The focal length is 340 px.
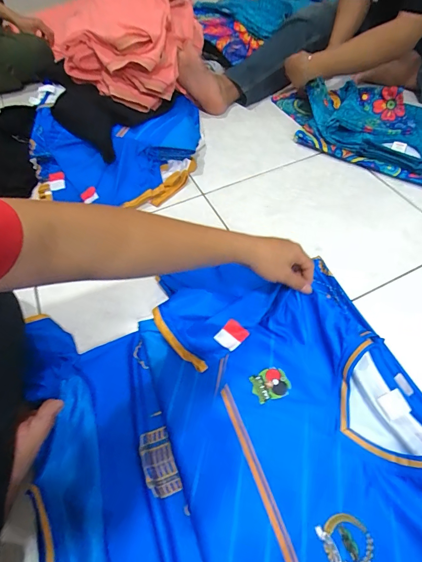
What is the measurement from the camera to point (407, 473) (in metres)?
0.41

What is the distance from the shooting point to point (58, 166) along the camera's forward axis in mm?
822

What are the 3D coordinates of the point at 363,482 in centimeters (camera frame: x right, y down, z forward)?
(19.0, 25.0, 42.9)

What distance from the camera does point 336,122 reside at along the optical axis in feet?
2.90

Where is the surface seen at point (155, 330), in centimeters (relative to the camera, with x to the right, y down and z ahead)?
(-9.1, 8.2, 57.1)

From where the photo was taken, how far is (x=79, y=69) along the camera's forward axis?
894 millimetres

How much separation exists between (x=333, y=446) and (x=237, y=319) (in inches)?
8.89

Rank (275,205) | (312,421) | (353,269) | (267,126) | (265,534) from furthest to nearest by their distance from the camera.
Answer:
(267,126)
(275,205)
(353,269)
(312,421)
(265,534)

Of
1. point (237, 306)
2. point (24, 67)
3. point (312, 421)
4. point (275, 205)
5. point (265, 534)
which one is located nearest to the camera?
point (265, 534)

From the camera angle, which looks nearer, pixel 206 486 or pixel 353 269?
pixel 206 486

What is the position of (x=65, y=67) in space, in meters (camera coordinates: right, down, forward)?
(-0.397, -0.583, 0.911)

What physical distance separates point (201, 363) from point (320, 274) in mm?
266

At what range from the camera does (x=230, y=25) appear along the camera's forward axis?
3.659ft

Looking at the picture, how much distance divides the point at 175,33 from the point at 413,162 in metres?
0.76

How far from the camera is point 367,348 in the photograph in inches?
19.42

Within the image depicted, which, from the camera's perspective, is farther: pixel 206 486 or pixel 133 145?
pixel 133 145

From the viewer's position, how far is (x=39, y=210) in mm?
343

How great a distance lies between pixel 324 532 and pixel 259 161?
77.8 centimetres

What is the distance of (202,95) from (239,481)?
0.92m

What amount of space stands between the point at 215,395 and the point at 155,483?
0.443 feet

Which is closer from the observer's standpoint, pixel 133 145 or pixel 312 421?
pixel 312 421

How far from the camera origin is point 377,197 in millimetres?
758

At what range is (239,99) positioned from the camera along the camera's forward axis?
1021mm
